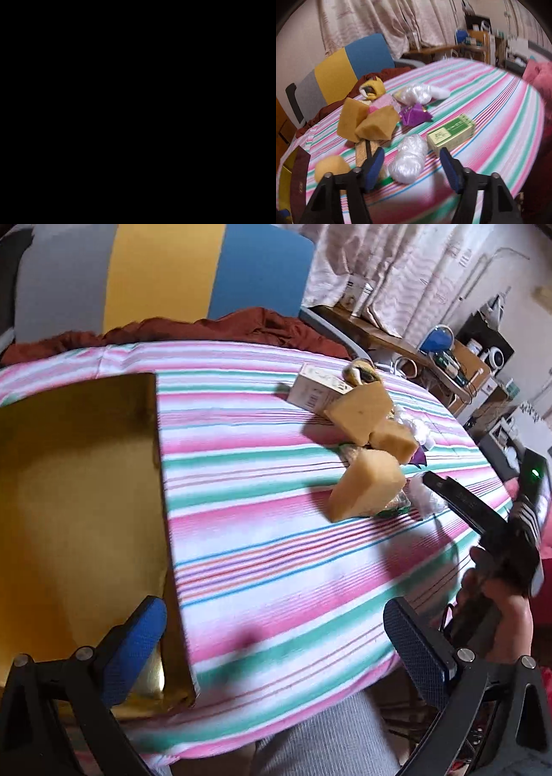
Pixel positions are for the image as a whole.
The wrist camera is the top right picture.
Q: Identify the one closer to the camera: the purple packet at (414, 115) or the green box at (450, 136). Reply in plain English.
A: The green box, it seems.
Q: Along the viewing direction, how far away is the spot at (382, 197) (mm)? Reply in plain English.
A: Depth: 118 millimeters.
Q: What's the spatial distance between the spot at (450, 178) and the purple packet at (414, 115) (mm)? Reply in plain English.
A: I'd say 132 millimeters.
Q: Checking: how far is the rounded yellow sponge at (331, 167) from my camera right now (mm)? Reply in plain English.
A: Looks like 101 millimeters.
